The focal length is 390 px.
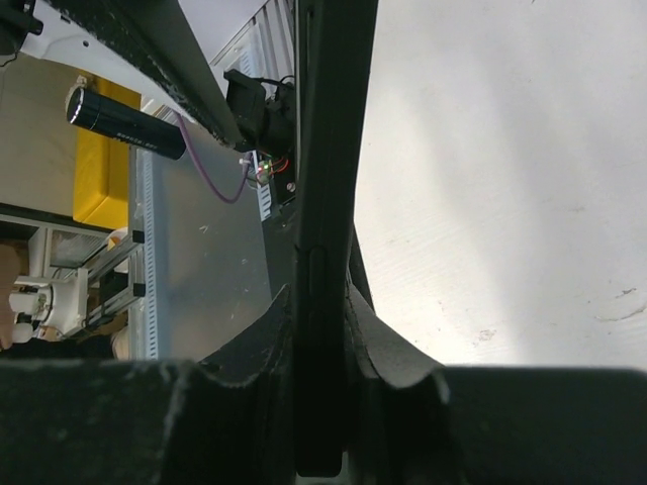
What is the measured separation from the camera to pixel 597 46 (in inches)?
13.87

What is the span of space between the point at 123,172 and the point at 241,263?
2053mm

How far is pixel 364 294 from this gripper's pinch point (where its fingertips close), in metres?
0.327

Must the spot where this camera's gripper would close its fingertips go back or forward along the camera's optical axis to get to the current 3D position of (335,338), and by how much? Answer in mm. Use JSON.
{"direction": "back", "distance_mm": 60}

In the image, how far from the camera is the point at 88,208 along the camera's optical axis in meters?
2.295

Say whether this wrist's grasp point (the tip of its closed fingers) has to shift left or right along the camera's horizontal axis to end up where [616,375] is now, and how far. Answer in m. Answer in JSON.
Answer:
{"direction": "right", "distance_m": 0.027}

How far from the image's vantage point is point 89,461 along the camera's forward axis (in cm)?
2.9

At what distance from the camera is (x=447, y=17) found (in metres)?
0.460

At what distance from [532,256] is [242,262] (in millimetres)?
421

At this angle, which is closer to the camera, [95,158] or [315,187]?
[315,187]

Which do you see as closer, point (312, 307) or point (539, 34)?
point (312, 307)

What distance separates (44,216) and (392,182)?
254.0 centimetres

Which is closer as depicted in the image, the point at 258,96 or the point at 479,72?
the point at 479,72

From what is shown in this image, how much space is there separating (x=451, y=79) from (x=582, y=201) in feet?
0.655

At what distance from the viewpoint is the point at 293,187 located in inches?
22.30

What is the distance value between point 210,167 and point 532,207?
561 millimetres

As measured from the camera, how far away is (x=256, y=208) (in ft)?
2.063

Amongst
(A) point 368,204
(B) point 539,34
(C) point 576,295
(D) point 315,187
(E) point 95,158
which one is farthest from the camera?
(E) point 95,158

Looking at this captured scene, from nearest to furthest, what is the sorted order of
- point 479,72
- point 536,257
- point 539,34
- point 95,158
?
point 536,257 → point 539,34 → point 479,72 → point 95,158

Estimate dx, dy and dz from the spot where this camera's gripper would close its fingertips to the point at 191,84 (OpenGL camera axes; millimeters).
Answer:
(-54, 85, -14)

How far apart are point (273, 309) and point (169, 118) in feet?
2.787

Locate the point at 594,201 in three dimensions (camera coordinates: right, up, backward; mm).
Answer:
(231, 38, -333)

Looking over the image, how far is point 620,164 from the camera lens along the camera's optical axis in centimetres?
32.6

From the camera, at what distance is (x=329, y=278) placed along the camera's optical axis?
0.088 meters

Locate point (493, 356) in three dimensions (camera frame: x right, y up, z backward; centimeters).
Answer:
(15.7, -10.3, -36.3)

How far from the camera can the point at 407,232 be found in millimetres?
445

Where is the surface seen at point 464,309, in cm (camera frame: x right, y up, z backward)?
(13.8, -6.4, -38.8)
